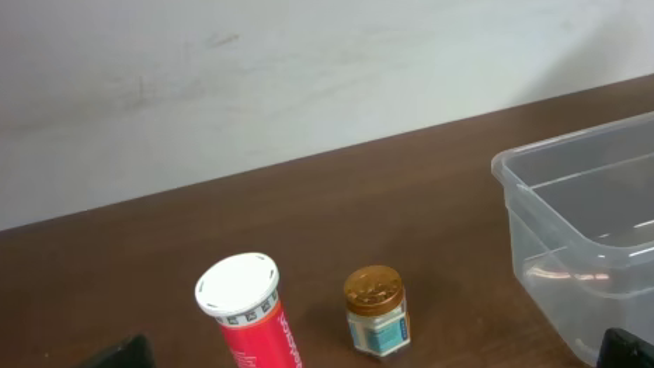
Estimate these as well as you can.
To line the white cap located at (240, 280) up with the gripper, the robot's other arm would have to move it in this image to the right.
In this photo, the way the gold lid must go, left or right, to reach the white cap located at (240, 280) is left.
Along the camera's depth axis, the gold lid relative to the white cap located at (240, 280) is farther.
